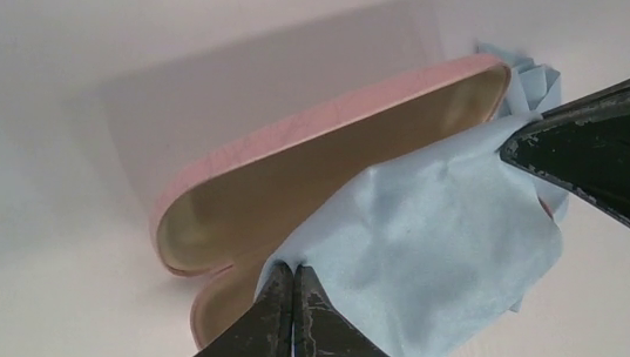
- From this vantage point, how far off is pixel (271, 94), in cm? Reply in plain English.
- Pixel (271, 94) sits 22.0 cm from the camera.
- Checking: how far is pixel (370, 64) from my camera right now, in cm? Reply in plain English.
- Pixel (370, 64) appears at a camera distance of 24.1 cm.
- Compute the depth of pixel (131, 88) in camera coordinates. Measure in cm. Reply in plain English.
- Pixel (131, 88) is at a depth of 19.7 cm.
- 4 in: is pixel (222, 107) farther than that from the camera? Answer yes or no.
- yes
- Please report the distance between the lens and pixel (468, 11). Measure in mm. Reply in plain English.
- The estimated depth of pixel (468, 11) from the camera is 266 mm.
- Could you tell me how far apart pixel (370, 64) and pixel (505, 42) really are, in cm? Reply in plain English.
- The distance separating pixel (370, 64) and pixel (505, 42) is roughly 8.4 cm.
